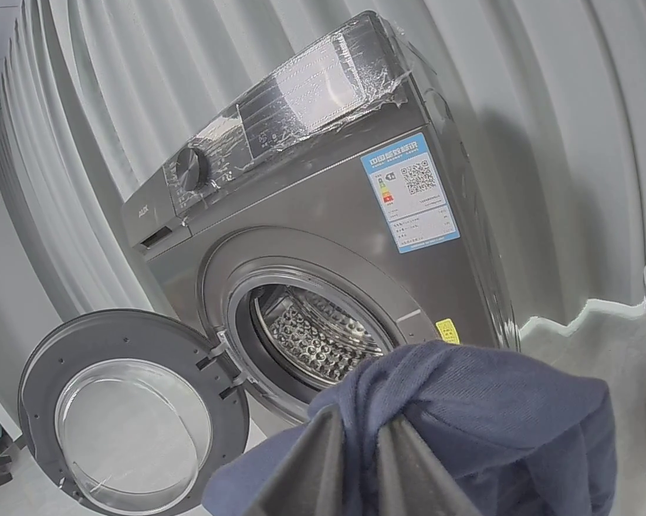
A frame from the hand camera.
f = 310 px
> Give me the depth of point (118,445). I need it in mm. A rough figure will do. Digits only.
479
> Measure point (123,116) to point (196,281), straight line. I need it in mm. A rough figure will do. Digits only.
1165
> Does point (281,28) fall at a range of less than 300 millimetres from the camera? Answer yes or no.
no
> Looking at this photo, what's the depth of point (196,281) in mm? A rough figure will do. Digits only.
532
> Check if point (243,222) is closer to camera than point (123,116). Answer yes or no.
yes
